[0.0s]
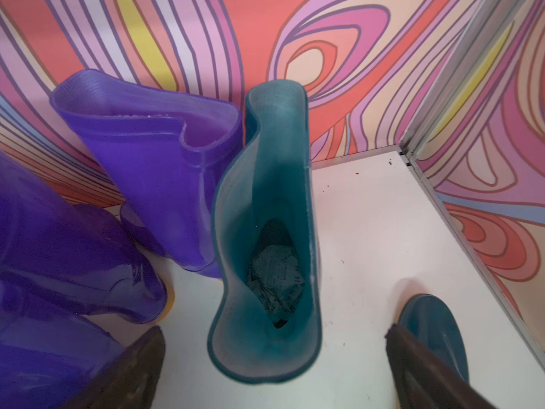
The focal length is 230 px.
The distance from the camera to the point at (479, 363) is 0.31 m.
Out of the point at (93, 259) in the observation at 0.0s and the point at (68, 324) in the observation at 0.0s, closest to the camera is the point at (68, 324) in the observation at 0.0s.
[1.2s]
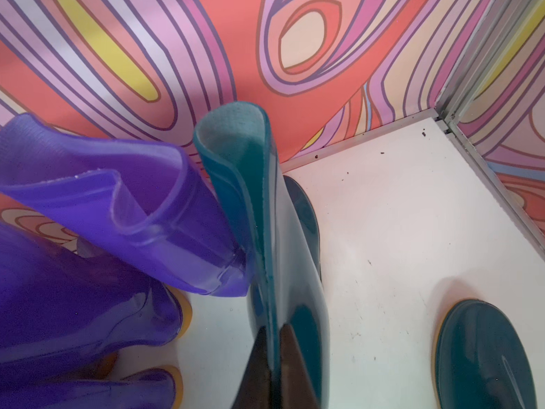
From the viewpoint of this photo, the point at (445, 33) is 0.32 m away.
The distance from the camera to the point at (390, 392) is 0.27 m.
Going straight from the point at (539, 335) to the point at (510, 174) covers 0.22 m.
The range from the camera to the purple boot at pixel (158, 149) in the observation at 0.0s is 0.18 m.
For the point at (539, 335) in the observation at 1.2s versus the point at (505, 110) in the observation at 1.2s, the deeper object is the point at (505, 110) in the observation at 1.2s.
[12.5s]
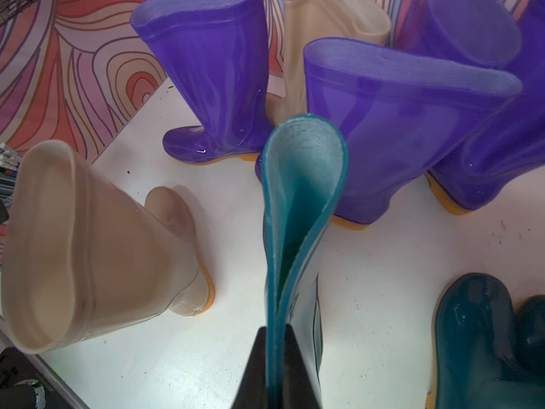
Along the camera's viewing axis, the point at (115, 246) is 0.20 m out.
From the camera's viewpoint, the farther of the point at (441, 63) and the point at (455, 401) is the point at (455, 401).
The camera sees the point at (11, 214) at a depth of 0.19 m.
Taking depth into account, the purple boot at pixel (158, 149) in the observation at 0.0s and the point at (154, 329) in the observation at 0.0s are 0.13 m apart.
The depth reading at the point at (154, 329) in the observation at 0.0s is 0.09 m.
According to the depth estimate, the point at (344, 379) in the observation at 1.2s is 0.29 m from the camera.
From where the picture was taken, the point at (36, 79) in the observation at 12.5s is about 0.47 m away.
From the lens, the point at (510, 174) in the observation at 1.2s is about 0.36 m away.
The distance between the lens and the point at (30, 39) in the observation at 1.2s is 0.22 m.
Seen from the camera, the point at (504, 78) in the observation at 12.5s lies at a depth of 0.18 m.
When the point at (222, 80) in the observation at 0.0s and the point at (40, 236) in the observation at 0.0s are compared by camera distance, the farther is the point at (222, 80) in the observation at 0.0s.
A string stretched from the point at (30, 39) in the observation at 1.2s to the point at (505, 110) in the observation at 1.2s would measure 0.59 m.
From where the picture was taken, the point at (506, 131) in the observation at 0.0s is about 0.34 m away.
